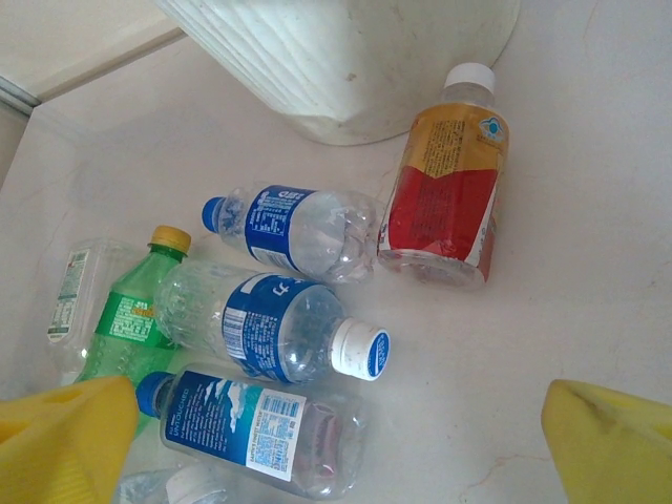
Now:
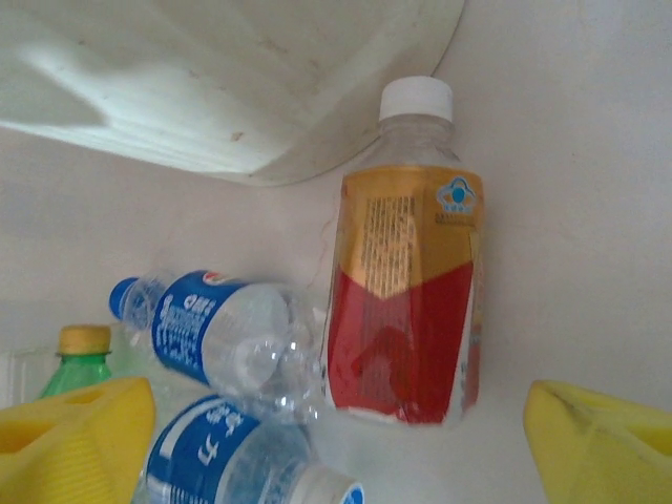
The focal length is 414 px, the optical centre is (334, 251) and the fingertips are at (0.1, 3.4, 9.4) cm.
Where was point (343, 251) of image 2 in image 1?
[411, 156]
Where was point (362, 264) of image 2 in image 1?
[424, 159]
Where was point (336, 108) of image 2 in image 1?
[417, 78]
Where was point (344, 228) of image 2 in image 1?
[413, 144]
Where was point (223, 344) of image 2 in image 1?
[306, 217]
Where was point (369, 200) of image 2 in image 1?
[434, 122]
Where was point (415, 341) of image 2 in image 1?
[454, 203]
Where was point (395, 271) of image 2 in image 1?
[446, 162]
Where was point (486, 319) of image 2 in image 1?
[500, 224]
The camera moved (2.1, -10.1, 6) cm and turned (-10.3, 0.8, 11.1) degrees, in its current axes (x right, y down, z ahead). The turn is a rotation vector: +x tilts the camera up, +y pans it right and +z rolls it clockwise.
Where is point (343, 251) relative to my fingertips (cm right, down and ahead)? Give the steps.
In image 1: (411, 156)
Lens distortion: small
Without the rotation = (411, 156) rotated by (10.3, -0.8, -11.1) degrees = (381, 60)
Disparity in y = 60 - 251 = -191 px
Pixels from centre = 60 - 251 = -191 px
Depth = (focal length * move down - pixels from centre * move ahead) / disparity = (414 * (-10.1) - (-191) * 6) / (-191) = (-4181.4 - (-1146)) / (-191) = -3035.4 / (-191) = 15.9 cm
Right of the camera = (x - centre x) * depth / focal length = (343 - 334) * 15.9 / 414 = 0.3 cm
Down from the camera = (y - centre y) * depth / focal length = (251 - 251) * 15.9 / 414 = 0.0 cm
Offset = (right, down, depth) - fingertips = (0.3, 0.0, 15.9) - (0.1, 3.4, 9.4) = (0.2, -3.4, 6.5) cm
Would closing now pinch that exact spot? no
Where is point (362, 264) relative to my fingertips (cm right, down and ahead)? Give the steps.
In image 1: (424, 159)
Lens distortion: small
Without the rotation = (424, 159) rotated by (10.3, -0.8, -11.1) degrees = (395, 61)
Disparity in y = 61 - 264 = -203 px
Pixels from centre = 61 - 251 = -190 px
Depth = (focal length * move down - pixels from centre * move ahead) / disparity = (414 * (-10.1) - (-190) * 6) / (-203) = (-4181.4 - (-1140)) / (-203) = -3041.4 / (-203) = 15.0 cm
Right of the camera = (x - centre x) * depth / focal length = (362 - 334) * 15.0 / 414 = 1.0 cm
Down from the camera = (y - centre y) * depth / focal length = (264 - 251) * 15.0 / 414 = 0.5 cm
Offset = (right, down, depth) - fingertips = (1.0, 0.5, 15.0) - (0.1, 3.4, 9.4) = (0.9, -2.9, 5.6) cm
Would closing now pinch that exact spot? no
